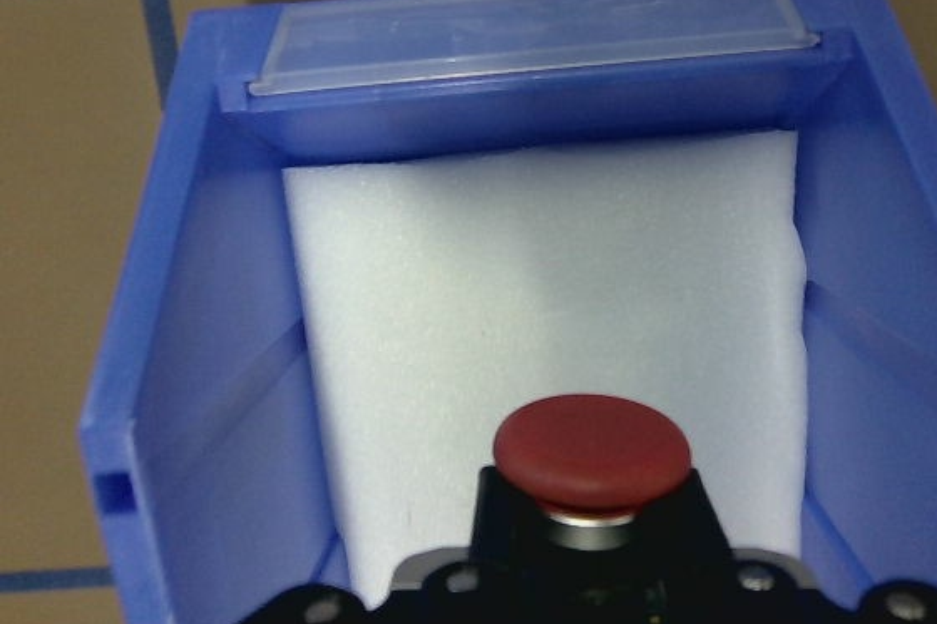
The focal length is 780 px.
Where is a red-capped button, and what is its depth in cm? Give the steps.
Pixel: (589, 455)
Edge pixels: (494, 455), (690, 455)
Size in the image = 690 - 494 = 196 px
Physical size: about 3.6 cm
Depth = focal length * physical size / size in the image = 780 * 3.6 / 196 = 14.3 cm
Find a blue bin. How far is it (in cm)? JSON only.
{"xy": [927, 352], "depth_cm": 18.3}
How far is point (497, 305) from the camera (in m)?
0.263
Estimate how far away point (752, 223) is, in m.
0.258
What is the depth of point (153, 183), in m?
0.195
